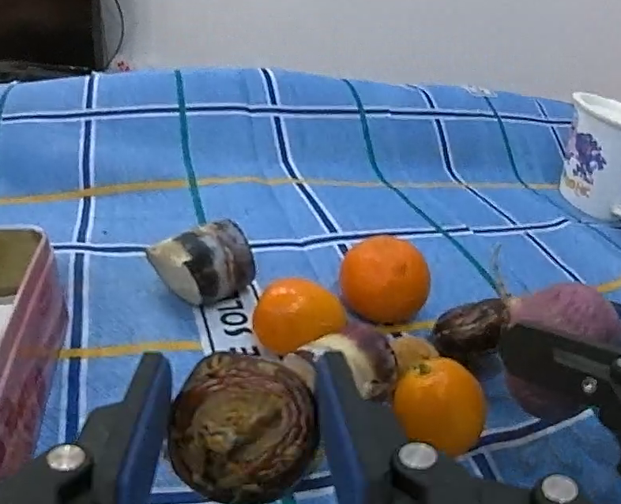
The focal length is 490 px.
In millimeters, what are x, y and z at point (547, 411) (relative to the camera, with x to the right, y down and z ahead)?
(85, 55, 149)

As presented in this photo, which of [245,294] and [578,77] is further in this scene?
[578,77]

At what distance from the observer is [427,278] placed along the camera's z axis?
0.24m

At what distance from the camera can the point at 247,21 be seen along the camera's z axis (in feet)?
4.67

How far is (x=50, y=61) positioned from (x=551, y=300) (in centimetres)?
200.2

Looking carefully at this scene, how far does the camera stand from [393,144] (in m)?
0.42

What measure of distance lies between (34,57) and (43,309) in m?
1.97

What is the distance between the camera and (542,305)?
0.524 ft

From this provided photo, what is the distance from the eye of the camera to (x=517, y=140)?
17.88 inches

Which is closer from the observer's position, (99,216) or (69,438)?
(69,438)

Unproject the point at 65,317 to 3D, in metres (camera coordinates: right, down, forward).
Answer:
(-0.116, 0.032, 0.209)

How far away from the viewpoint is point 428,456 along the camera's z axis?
81 millimetres

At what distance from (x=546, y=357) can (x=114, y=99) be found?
361mm

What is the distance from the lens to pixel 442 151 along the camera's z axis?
42.9cm

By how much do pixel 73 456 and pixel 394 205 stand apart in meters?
0.31

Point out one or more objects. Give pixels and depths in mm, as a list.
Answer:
- blue checked cloth (178,147): 360 mm
- dark brown-purple round fruit (242,443): 103 mm
- white flowered mug (608,167): 370 mm
- small dark fruit (470,329): 203 mm

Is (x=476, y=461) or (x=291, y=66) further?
(x=291, y=66)

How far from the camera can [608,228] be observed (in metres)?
0.38
